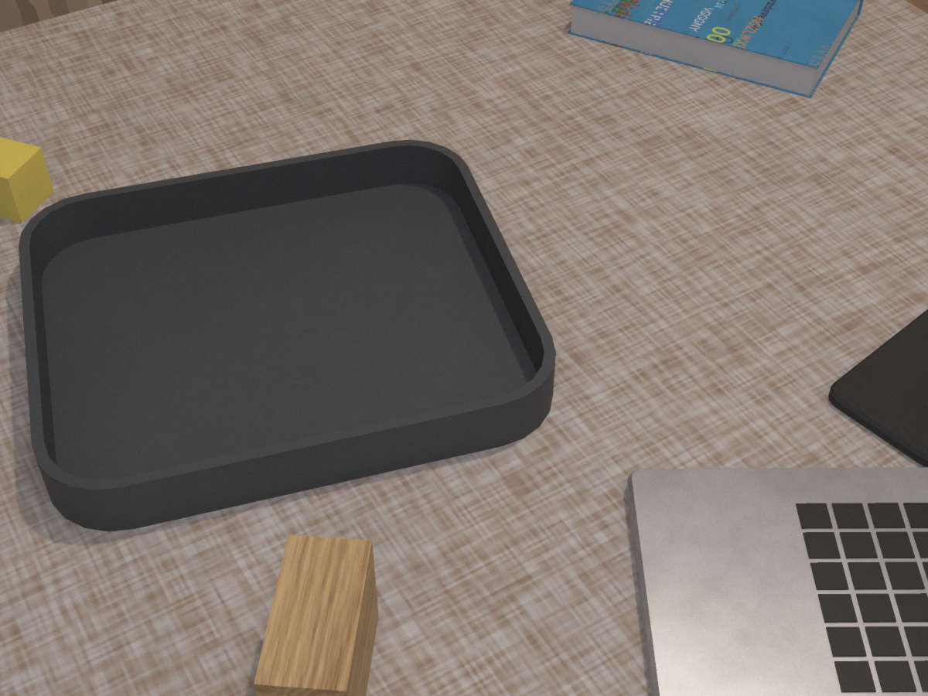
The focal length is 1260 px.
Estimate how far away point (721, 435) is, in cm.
71.9
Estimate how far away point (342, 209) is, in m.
0.861
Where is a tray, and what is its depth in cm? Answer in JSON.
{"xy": [272, 332], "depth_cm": 77.5}
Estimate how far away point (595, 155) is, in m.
0.910
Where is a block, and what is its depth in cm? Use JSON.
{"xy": [321, 620], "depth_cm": 55.9}
